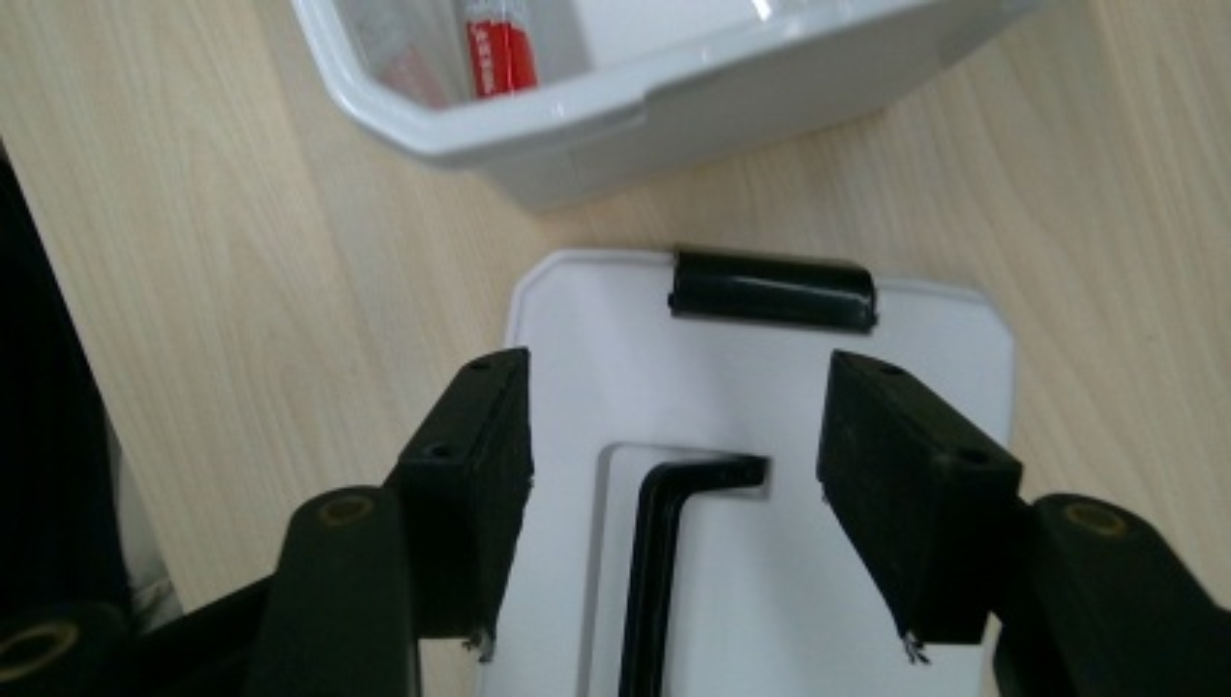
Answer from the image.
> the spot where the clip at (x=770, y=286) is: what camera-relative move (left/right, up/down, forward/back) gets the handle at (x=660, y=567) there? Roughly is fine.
right by 4 centimeters, up by 9 centimeters, forward by 1 centimeter
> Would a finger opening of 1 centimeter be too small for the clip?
yes
